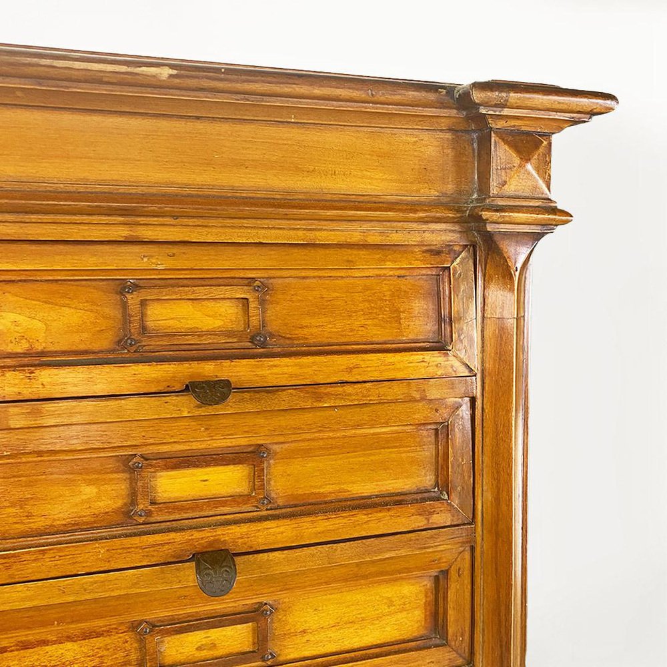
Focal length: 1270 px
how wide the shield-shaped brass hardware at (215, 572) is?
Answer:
0.04 m
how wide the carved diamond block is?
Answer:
0.06 m
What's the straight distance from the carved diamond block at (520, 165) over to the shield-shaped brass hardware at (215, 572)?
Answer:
0.50 m
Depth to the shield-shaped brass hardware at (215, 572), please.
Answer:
1.20 m
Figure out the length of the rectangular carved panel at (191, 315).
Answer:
0.13 m
